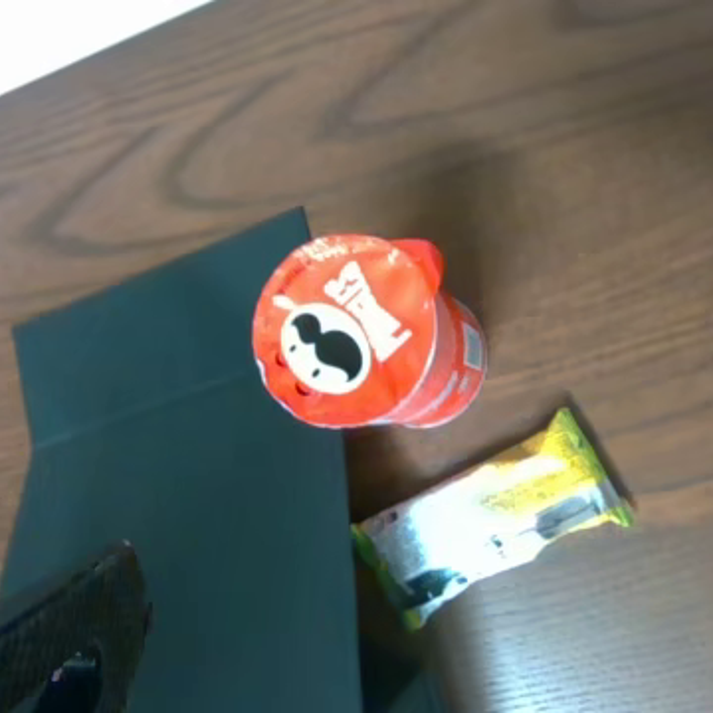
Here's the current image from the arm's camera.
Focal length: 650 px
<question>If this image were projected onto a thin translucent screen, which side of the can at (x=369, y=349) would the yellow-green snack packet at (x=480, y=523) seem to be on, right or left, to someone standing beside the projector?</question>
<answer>right</answer>
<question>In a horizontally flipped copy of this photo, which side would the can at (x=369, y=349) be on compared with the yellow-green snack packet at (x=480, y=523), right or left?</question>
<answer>right</answer>
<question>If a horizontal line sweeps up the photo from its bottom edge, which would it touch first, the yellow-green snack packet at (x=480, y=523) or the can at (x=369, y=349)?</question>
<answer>the yellow-green snack packet</answer>
